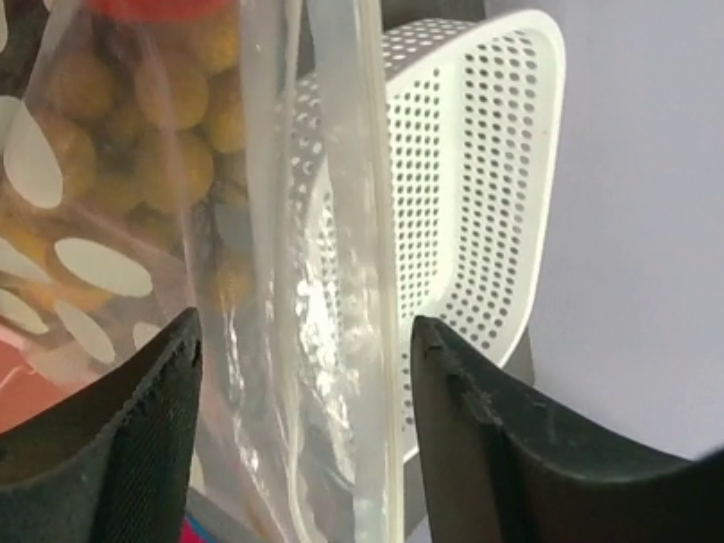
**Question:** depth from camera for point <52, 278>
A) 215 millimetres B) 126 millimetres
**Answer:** A) 215 millimetres

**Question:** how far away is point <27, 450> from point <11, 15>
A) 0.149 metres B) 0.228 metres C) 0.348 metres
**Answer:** A) 0.149 metres

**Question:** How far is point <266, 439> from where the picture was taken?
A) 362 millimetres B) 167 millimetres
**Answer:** B) 167 millimetres

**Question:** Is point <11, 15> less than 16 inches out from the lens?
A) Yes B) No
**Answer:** A) Yes

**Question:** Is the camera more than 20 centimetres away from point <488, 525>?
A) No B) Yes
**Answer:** A) No

